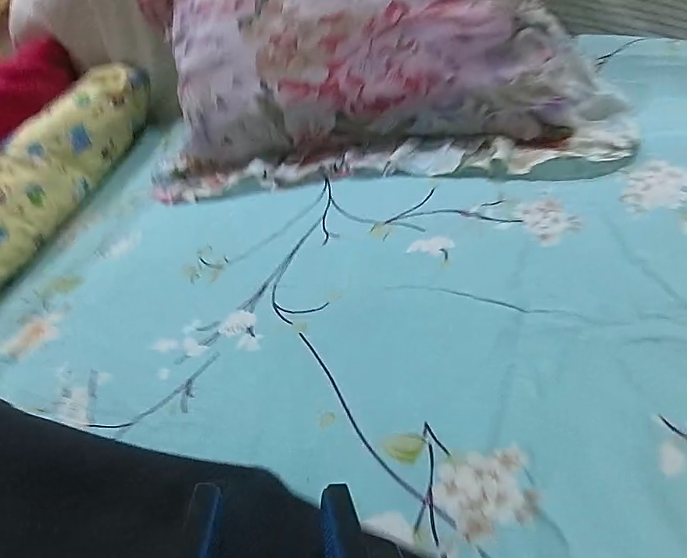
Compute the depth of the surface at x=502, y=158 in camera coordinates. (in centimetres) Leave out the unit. 33
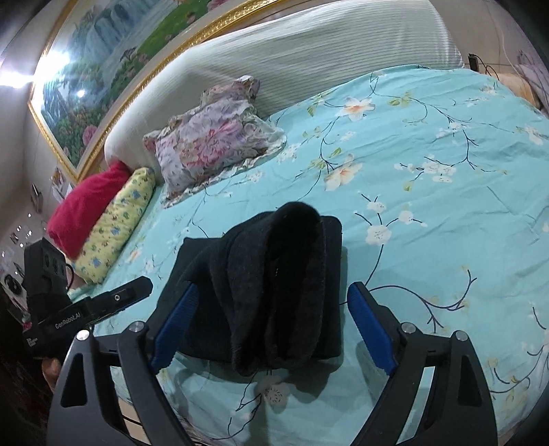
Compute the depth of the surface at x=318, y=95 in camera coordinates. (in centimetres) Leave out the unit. 49
